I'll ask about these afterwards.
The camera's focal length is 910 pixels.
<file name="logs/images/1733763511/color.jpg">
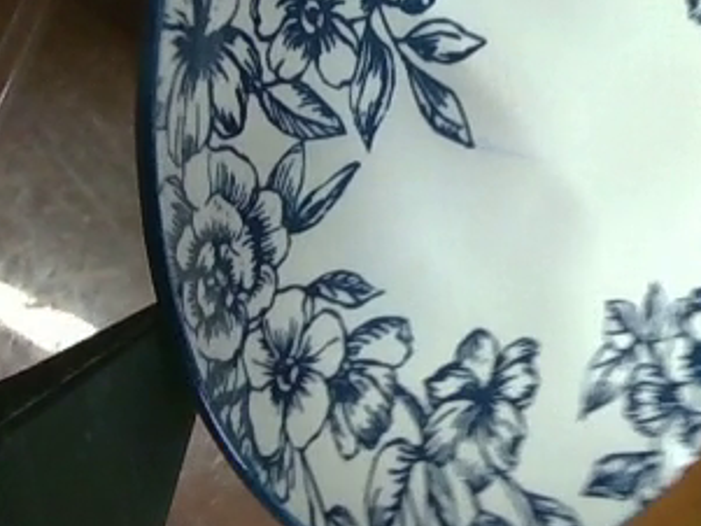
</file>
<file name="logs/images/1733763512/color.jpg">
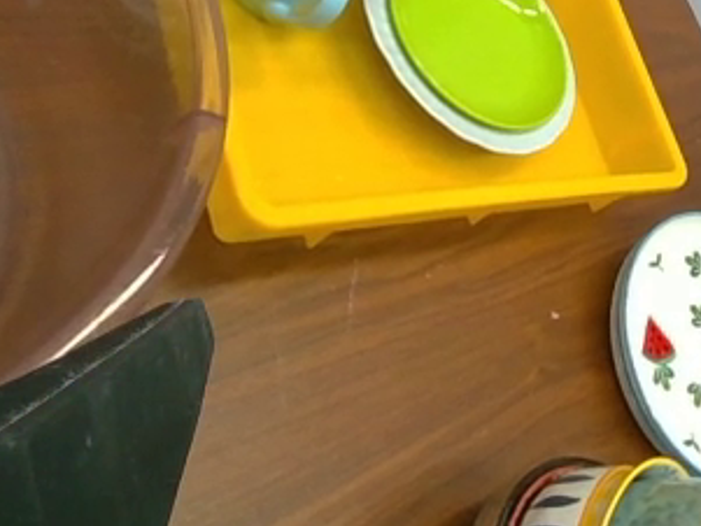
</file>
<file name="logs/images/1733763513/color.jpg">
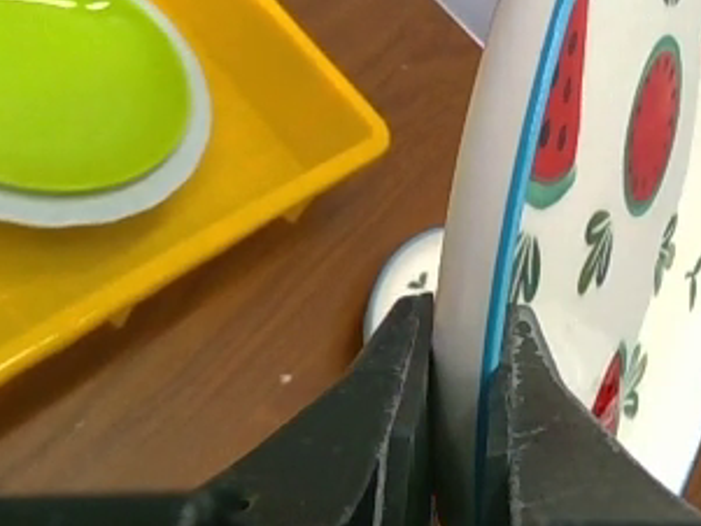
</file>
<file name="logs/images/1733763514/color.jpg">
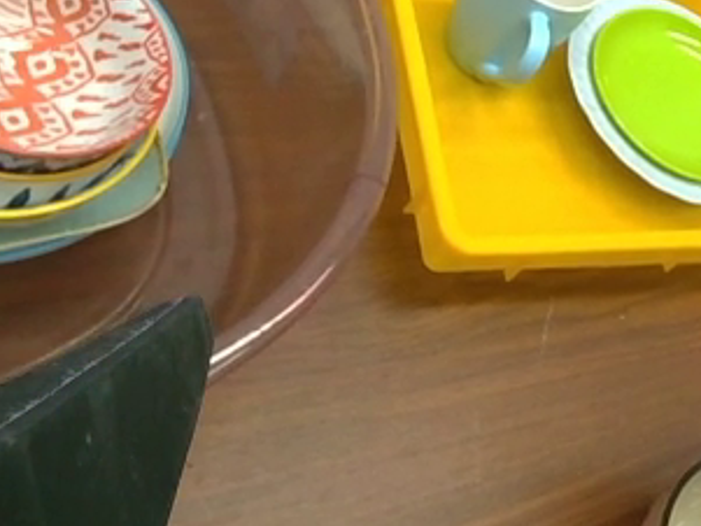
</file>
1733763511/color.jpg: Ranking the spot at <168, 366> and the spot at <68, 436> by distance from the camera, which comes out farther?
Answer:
The farther one is the spot at <168, 366>.
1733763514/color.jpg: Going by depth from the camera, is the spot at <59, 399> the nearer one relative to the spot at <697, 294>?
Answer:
Yep.
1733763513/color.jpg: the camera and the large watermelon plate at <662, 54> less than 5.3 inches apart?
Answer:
Nope.
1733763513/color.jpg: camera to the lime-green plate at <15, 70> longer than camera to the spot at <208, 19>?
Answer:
Nope.
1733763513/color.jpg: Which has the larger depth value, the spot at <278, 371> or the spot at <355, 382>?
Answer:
The spot at <278, 371> is farther.
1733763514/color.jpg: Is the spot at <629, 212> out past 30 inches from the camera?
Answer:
Nope.
